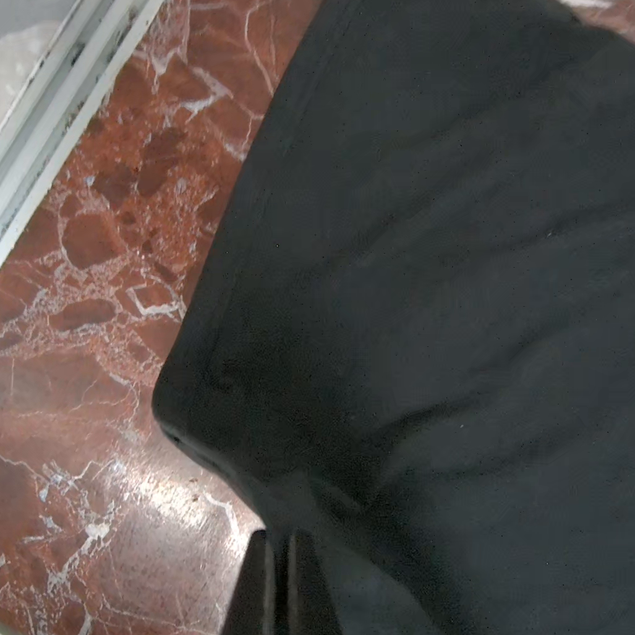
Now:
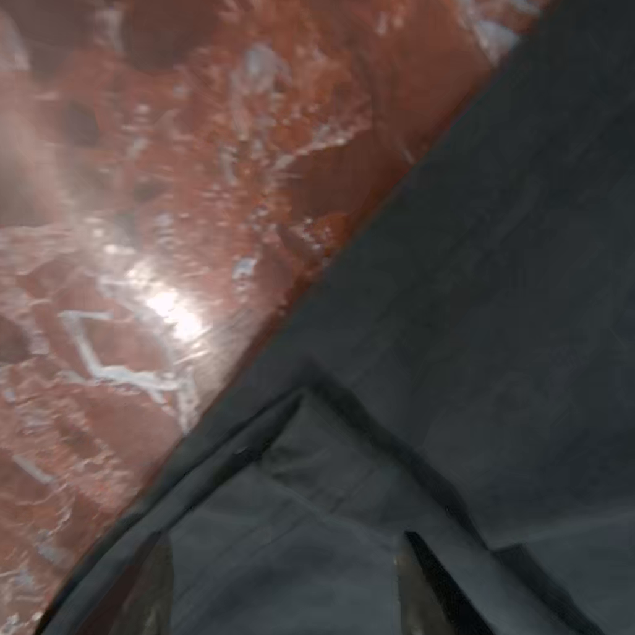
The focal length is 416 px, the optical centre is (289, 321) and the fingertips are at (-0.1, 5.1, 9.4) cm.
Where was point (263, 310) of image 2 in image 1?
[203, 261]
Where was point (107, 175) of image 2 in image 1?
[139, 231]
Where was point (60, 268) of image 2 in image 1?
[125, 271]
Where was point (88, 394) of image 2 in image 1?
[140, 325]
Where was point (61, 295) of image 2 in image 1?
[126, 282]
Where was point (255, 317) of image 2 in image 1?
[200, 265]
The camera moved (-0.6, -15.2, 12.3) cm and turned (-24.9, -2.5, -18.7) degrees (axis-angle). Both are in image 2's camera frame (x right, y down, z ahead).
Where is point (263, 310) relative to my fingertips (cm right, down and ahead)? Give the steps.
Same point in image 1: (203, 261)
Lens distortion: small
Without the rotation = (203, 261) rotated by (24.9, 2.5, 18.7) degrees = (268, 26)
Disparity in y = 26 - 310 = -284 px
Pixels from centre = 26 - 321 = -295 px
Depth = (focal length * move down - pixels from centre * move ahead) / disparity = (416 * (-15.2) - (-295) * 12.3) / (-284) = (-6323.2 - (-3628.5)) / (-284) = -2694.7 / (-284) = 9.5 cm
Right of the camera = (x - centre x) * depth / focal length = (263 - 289) * 9.5 / 416 = -0.6 cm
Down from the camera = (y - centre y) * depth / focal length = (310 - 321) * 9.5 / 416 = -0.3 cm
Offset = (right, down, depth) - fingertips = (-0.6, -0.3, 9.5) - (-0.1, 5.1, 9.4) = (-0.5, -5.4, 0.1) cm
Between the fingers? no
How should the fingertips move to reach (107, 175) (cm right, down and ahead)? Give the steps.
Same point in image 1: (139, 231)
Lens distortion: small
Without the rotation = (139, 231) rotated by (24.9, 2.5, 18.7) degrees = (204, -44)
Disparity in y = -44 - 175 = -219 px
Pixels from centre = -44 - 321 = -365 px
Depth = (focal length * move down - pixels from centre * move ahead) / disparity = (416 * (-15.2) - (-365) * 12.3) / (-219) = (-6323.2 - (-4489.5)) / (-219) = -1833.7 / (-219) = 8.4 cm
Right of the camera: about -3.7 cm
Down from the camera: about -2.7 cm
Offset = (right, down, depth) - fingertips = (-3.7, -2.7, 8.4) - (-0.1, 5.1, 9.4) = (-3.6, -7.8, -1.0) cm
Between the fingers? no
